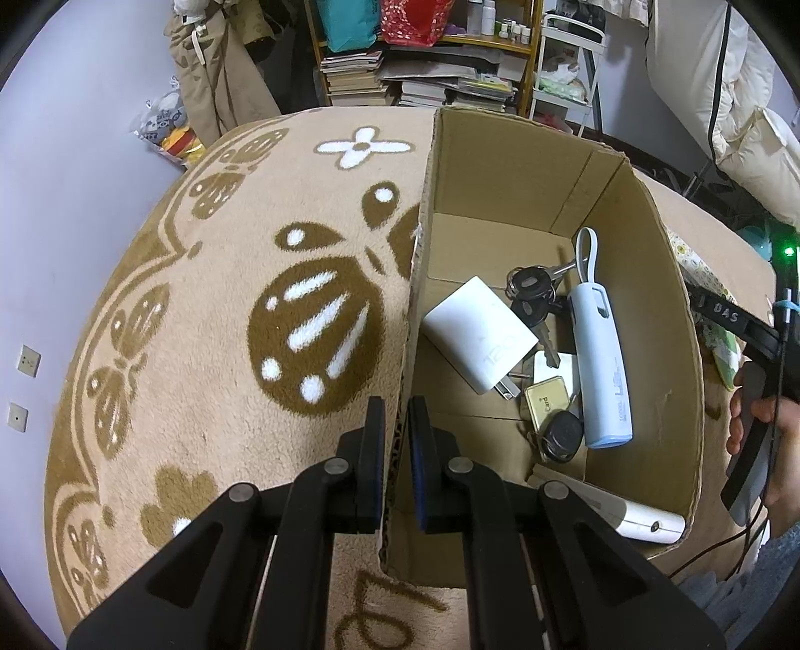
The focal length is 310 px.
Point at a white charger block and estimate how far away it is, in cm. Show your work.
Position in the image: (476, 332)
Endpoints: (446, 298), (510, 370)
Span in the image = √((510 - 446)² + (370 - 298)²) = 96 px
Actual span ≈ 6.0 cm
Distance = focal length × actual span / span in the image = 310 × 6.0 / 96 = 19.4 cm
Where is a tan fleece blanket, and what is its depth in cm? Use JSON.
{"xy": [245, 328], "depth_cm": 22.4}
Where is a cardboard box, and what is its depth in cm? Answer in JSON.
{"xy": [512, 188], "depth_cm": 21.2}
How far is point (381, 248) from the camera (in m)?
0.24
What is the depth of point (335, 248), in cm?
24.8
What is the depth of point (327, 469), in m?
0.07
